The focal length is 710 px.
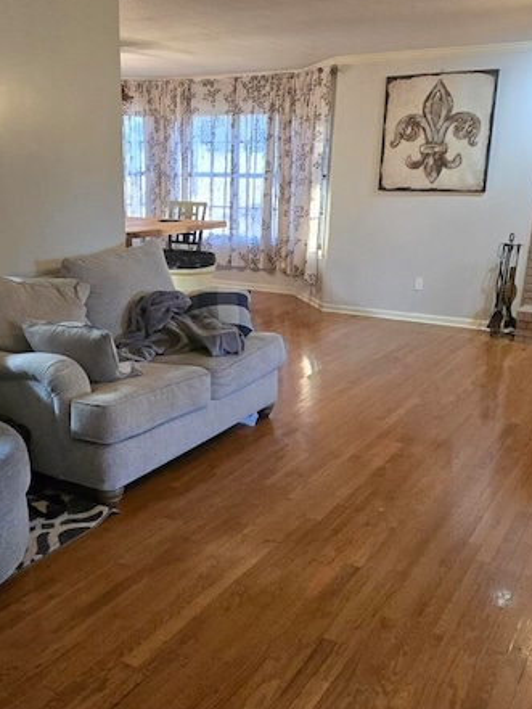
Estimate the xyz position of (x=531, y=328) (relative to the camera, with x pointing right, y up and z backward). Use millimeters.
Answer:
(2260, 190, -6399)

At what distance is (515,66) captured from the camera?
6390mm

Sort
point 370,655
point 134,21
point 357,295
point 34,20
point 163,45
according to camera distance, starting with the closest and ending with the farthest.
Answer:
point 370,655 → point 34,20 → point 134,21 → point 163,45 → point 357,295

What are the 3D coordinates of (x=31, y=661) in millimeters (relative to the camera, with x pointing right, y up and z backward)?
(-678, -887, -1922)

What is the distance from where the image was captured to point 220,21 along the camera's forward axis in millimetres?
5235

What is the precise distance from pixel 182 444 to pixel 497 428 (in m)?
1.88

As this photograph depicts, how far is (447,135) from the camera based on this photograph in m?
6.73

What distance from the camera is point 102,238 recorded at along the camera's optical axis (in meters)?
4.34

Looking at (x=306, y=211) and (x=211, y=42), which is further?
(x=306, y=211)

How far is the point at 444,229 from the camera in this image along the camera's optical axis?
22.6 ft

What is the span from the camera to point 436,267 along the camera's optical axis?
6968 millimetres

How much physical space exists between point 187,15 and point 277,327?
8.72ft

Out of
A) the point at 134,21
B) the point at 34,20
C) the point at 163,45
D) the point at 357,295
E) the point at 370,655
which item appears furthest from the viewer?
the point at 357,295

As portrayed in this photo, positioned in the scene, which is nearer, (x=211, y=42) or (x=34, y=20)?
(x=34, y=20)

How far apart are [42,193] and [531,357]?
3934 mm

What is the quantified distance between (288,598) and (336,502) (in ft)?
2.63

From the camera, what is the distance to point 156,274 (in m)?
4.14

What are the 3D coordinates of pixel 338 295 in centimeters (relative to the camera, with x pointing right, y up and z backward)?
(72, 58, -751)

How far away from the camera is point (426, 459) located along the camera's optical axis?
3.61 meters

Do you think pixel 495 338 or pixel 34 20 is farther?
pixel 495 338

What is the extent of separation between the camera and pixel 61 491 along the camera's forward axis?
306cm

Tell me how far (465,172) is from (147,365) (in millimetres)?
4328

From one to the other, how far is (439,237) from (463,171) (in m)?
0.59
